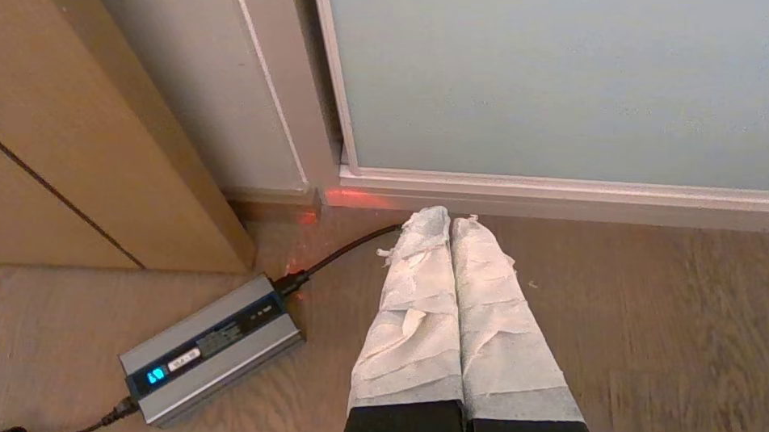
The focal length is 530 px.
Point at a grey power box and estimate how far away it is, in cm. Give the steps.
Location: (190, 361)
Opposite edges: (132, 396), (284, 308)
Apparent size = √((284 - 132)² + (396 - 308)²) = 176 px
Actual size ≈ 21.1 cm
Depth = focal length · actual size / apparent size = 530 · 21.1 / 176 = 63.5 cm
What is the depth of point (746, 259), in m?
0.75
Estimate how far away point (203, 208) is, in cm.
57.4
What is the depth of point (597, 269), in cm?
75.2
